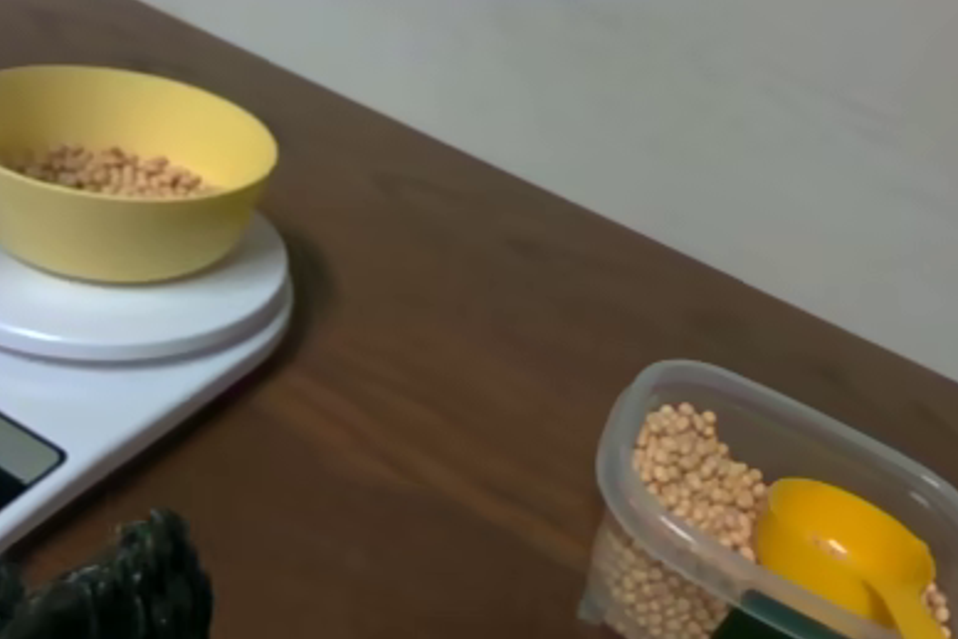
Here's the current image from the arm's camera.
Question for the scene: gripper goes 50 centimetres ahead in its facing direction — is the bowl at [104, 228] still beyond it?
No.
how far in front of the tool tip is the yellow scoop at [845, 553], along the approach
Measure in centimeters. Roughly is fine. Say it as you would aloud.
Fifteen centimetres.
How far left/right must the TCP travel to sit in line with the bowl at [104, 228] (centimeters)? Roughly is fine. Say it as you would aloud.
Left by seventeen centimetres.
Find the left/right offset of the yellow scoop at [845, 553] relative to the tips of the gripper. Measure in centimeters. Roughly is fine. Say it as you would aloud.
Right by nine centimetres.
